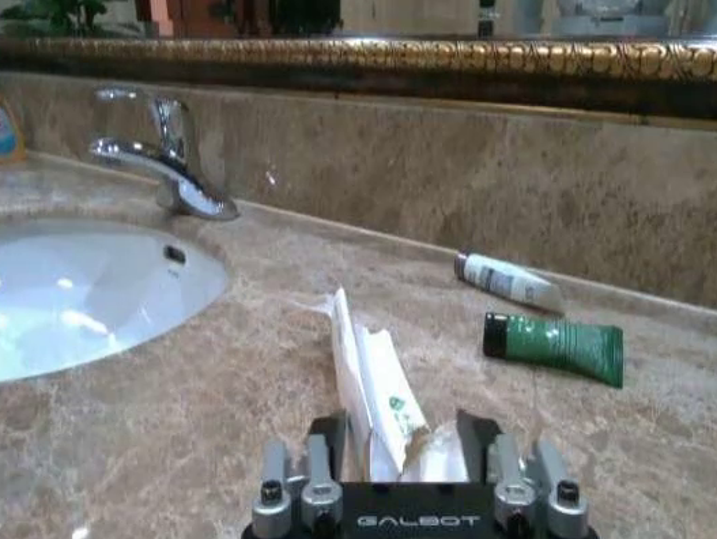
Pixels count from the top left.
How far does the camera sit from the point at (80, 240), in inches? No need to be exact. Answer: 25 in
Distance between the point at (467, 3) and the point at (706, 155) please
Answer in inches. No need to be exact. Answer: 91 in
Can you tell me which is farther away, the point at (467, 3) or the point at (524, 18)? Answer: the point at (467, 3)
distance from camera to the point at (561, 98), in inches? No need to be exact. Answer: 17 in
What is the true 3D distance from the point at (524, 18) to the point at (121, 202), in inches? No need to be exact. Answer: 46 in
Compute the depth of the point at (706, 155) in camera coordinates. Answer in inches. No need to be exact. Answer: 15 in
